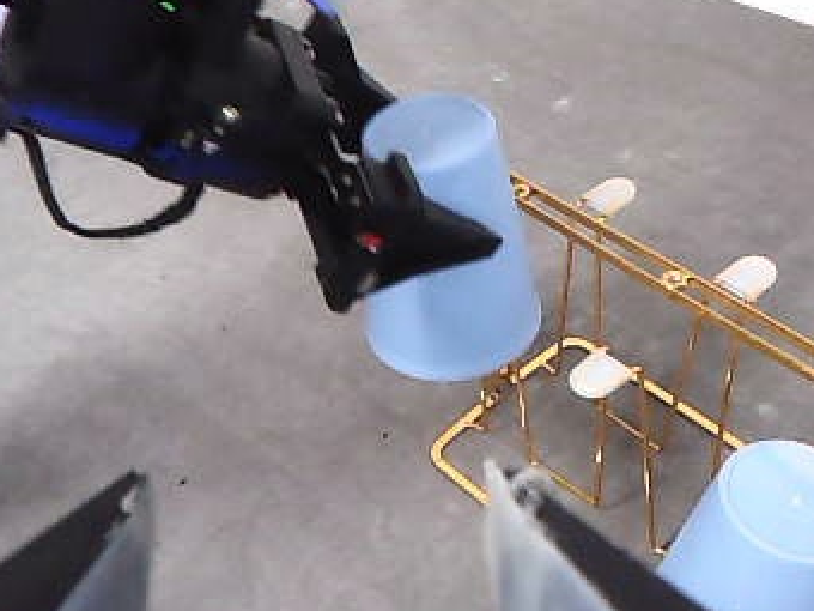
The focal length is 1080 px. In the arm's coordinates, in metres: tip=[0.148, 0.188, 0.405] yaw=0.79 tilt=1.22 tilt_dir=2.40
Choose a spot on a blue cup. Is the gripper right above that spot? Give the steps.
Blue cup: at (767, 554)
Where the gripper would land: below the image
Gap right in the image: about 0.136 m
Gap up in the image: about 0.148 m
Image right, in the arm's axes = (cos(yaw), sin(yaw)) = (cos(0.79), sin(0.79)) = (0.704, 0.710)
Image up, in the arm's axes = (-sin(yaw), cos(yaw)) = (-0.710, 0.704)
Move = gap right * image right + gap up * image up = 0.136 * (0.704, 0.710) + 0.148 * (-0.710, 0.704) = (-0.009, 0.201) m
Target = tip + move = (0.148, 0.188) + (-0.009, 0.201) = (0.139, 0.389) m
Distance to move = sqrt((-0.009)^2 + 0.201^2) = 0.201 m
Lined up (within 0.02 m)? 0.201 >= 0.02, so no
